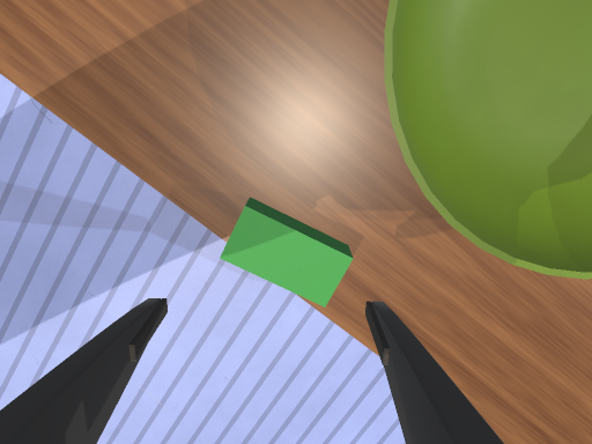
Q1. What is the lateral distance, with direction, from the gripper tips to the surface at <479, 140>?
A1. Roughly 3.9 in right.

Q2. What is the lateral distance, with direction, from the gripper tips to the surface at <574, 43>?
A2. Roughly 5.4 in right.

Q3. What is the lateral distance, with direction, from the gripper tips to the block located at <287, 252>?
A3. Roughly 0.3 in right.

Q4. What is the lateral distance, with direction, from the gripper tips to the surface at <0, 8>?
A4. Roughly 4.8 in left.

Q5. find the forward offset of the block located at <287, 252> from the fingertips along the gripper's pointing direction
A5. Around 1.4 in to go.

Q6. Checking: how far is the surface at <0, 8> from my camera right now?
A6. Roughly 7.3 in from the viewpoint.

Q7. From the fingertips, how far forward (along the gripper axis) is the surface at <574, 43>?
A7. 2.0 in ahead.

